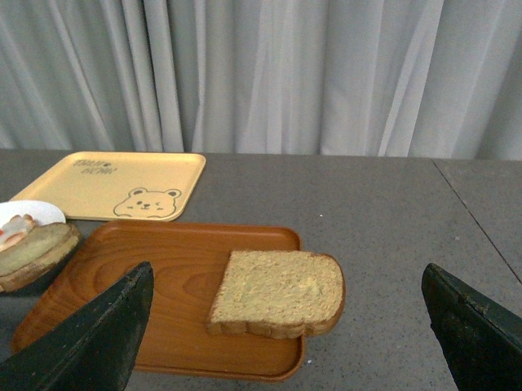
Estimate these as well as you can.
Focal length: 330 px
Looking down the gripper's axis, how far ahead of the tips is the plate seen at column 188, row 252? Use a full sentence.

The approach-axis offset between the TCP and the plate seen at column 188, row 252 is 0.28 m.

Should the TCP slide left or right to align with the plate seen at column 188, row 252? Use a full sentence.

In the photo, the plate seen at column 188, row 252 is found to the left of the gripper.

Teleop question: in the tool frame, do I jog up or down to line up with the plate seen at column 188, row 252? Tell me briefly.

You'd move down.

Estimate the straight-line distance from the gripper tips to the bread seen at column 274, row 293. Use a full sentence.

The distance separating the bread seen at column 274, row 293 from the fingertips is 0.27 m.

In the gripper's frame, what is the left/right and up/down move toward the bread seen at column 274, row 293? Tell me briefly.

It's 0.01 m to the right and 0.20 m down.

